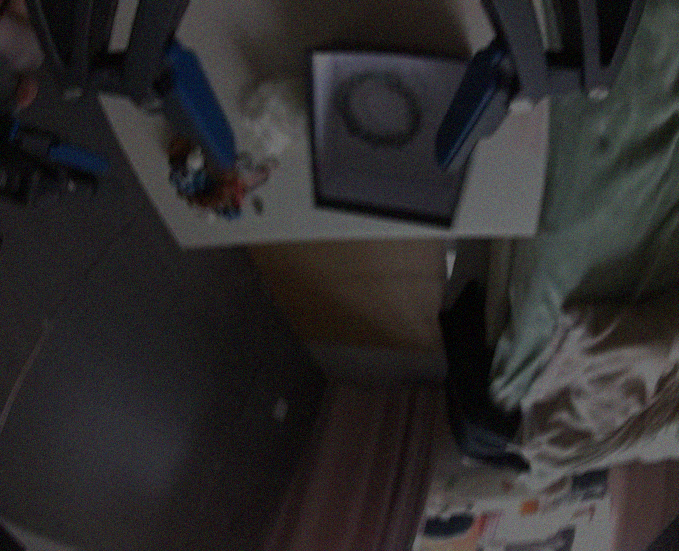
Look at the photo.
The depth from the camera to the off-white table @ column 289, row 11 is 6 inches.
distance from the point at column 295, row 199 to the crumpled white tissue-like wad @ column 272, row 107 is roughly 4 inches
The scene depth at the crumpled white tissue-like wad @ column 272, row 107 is 9 inches.
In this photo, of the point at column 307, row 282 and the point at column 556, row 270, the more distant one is the point at column 307, row 282.
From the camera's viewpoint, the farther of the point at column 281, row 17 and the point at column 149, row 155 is the point at column 149, row 155.
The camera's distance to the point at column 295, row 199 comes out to 11 inches.
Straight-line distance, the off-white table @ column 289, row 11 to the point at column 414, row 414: 62 inches.
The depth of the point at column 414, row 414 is 54 inches.
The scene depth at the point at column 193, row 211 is 13 inches.
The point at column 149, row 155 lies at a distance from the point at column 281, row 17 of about 9 inches.
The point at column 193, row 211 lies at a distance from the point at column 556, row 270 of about 17 inches.
